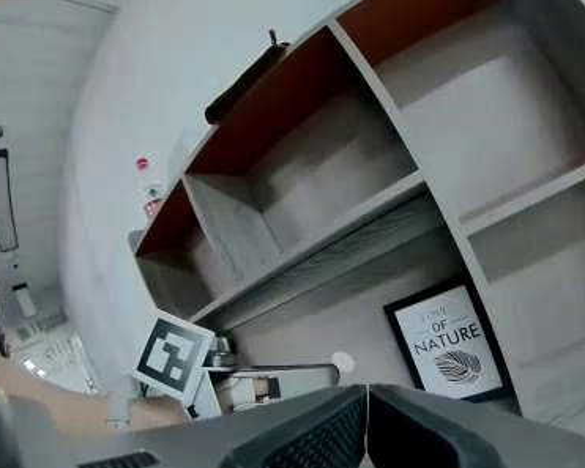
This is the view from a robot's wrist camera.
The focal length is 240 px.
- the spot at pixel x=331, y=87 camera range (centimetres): 35.3
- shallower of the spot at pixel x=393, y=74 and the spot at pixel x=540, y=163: spot at pixel x=540, y=163
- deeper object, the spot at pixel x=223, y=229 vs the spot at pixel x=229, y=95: spot at pixel x=223, y=229
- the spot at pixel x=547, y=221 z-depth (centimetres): 21.0
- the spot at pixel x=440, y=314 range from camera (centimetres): 29.7
